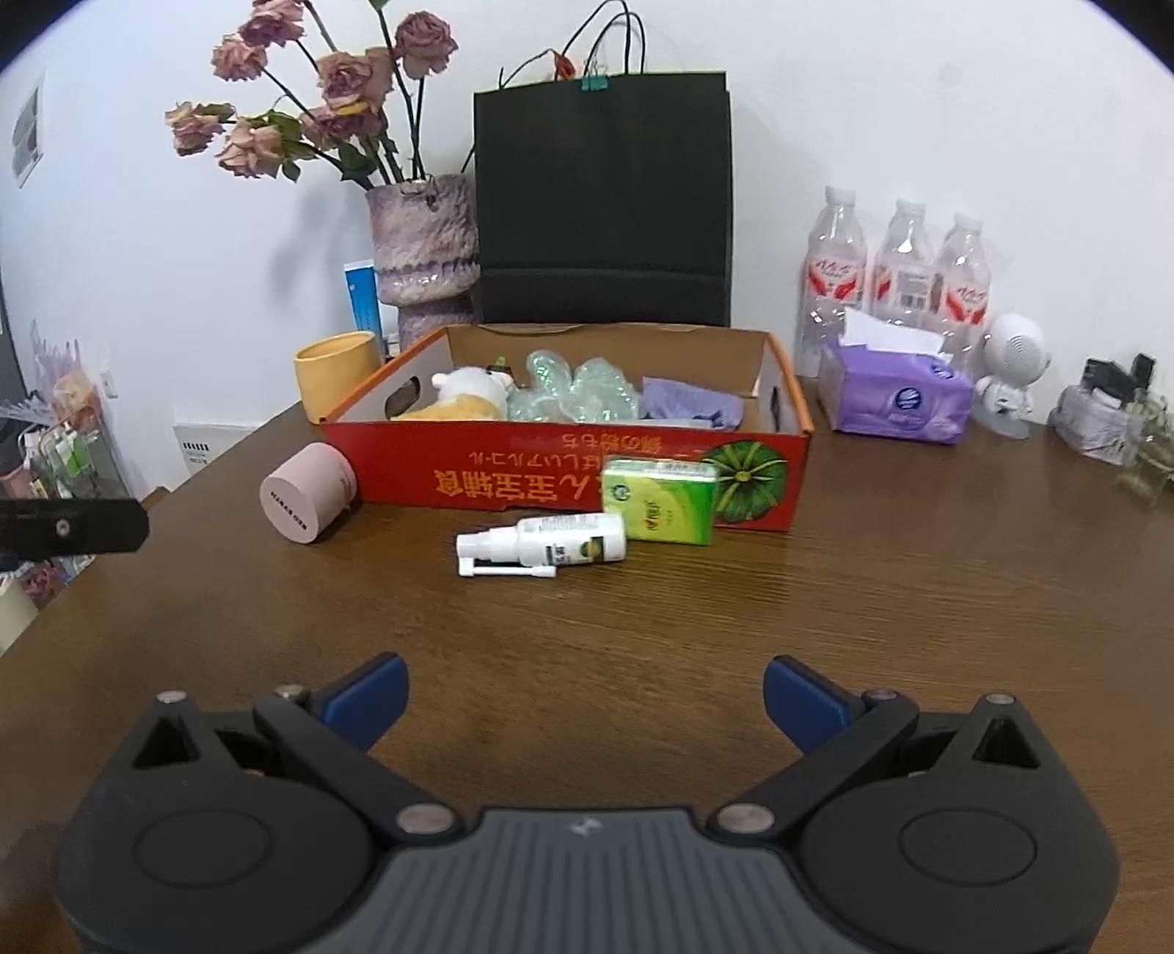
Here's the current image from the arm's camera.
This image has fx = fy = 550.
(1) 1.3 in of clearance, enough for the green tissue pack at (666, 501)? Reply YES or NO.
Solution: NO
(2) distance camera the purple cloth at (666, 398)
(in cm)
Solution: 43.6
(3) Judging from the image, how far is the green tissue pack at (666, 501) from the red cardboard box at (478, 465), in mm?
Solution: 123
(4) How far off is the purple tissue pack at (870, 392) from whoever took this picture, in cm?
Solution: 41.9
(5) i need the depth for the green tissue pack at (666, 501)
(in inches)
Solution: 12.2
